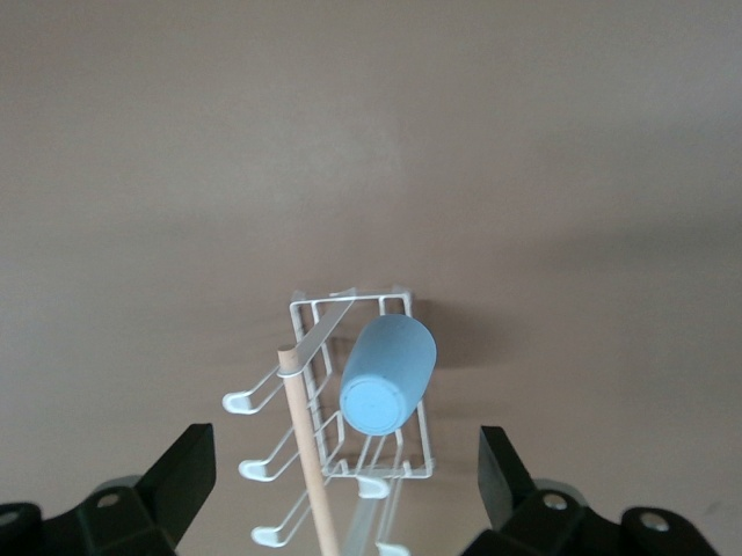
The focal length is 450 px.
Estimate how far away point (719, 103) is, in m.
0.376
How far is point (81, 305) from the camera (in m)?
0.579
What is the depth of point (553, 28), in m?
0.385
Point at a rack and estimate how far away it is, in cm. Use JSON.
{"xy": [333, 452], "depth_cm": 53.3}
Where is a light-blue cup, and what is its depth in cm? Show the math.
Location: (390, 365)
Edges: (349, 356), (422, 393)
Size in pixels = sqrt((422 - 349)^2 + (393 - 356)^2) = 82 px
Real size ≈ 6.7 cm
Depth = focal length * real size / size in pixels = 450 * 6.7 / 82 = 36.8 cm
